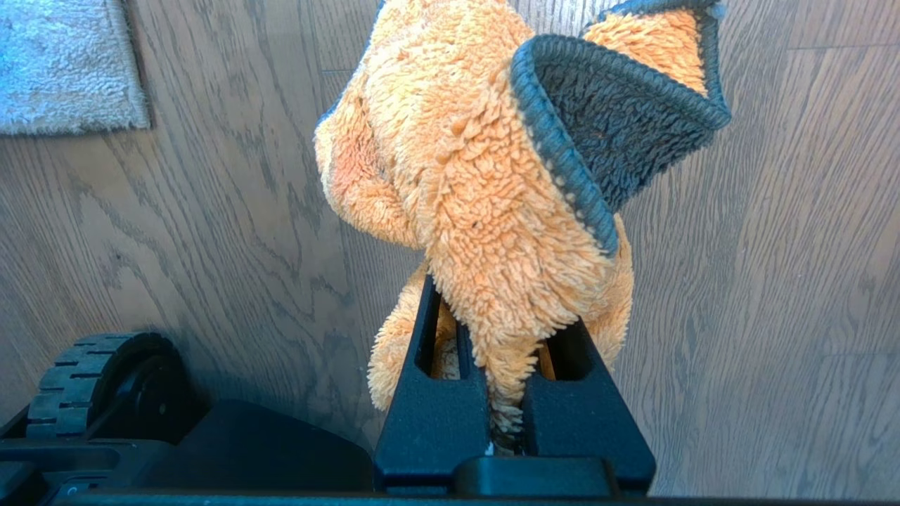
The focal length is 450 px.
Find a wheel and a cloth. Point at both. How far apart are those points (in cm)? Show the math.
Wheel: pixel (86, 374), depth ≈ 38.8 cm
Cloth: pixel (70, 83), depth ≈ 36.0 cm
Offset in the image plane ≈ 24.3 cm
Depth offset = 38.8 - 36.0 = 2.8 cm
Total distance = sqrt(offset in the image plane^2 + depth offset^2) = sqrt(24.3^2 + 2.8^2) = 24.5 cm
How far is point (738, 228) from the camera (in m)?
0.444
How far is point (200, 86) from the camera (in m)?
0.384
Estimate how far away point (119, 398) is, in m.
0.409
